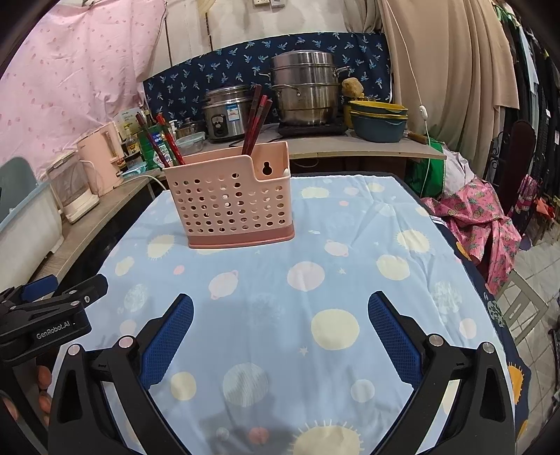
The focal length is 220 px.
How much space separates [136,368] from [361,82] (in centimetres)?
124.2

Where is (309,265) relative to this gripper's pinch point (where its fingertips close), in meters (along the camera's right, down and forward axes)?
(0.037, 0.004, 0.163)

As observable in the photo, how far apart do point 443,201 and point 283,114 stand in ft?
2.475

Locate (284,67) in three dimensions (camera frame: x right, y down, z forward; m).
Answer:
(0.012, -0.636, 0.638)

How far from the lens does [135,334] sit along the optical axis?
220mm

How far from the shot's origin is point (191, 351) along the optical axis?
0.206 m

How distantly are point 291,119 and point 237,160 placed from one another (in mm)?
644

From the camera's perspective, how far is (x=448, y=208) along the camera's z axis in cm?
66.4

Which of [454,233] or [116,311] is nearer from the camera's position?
[116,311]

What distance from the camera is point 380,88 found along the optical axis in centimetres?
82.5

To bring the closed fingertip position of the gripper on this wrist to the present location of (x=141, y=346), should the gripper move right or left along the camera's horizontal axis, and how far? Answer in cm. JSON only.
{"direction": "left", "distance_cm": 5.2}

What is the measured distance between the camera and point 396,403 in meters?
0.136

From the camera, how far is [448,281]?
23.2 cm

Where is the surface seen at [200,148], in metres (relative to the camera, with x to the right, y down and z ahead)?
(-0.354, -0.377, 0.842)

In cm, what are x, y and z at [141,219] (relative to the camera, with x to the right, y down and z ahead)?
(-34.4, -3.8, 45.1)

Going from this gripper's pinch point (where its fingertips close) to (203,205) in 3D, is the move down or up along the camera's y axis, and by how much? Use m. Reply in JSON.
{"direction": "up", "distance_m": 0.081}

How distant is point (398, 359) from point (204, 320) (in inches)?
9.04

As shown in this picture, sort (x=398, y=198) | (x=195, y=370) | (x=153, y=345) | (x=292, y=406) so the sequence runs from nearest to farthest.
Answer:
1. (x=153, y=345)
2. (x=292, y=406)
3. (x=195, y=370)
4. (x=398, y=198)

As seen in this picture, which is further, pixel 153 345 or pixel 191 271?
pixel 191 271

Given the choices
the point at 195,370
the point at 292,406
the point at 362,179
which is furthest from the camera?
the point at 362,179

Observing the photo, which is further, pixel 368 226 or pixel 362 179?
pixel 362 179

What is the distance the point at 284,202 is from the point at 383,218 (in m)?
0.187

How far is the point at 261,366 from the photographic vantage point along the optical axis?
19.1 cm

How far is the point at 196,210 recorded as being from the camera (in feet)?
1.016

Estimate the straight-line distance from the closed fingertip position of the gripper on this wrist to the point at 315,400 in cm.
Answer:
12.4

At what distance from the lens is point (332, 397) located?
15.7 cm

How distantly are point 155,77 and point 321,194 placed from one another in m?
1.281
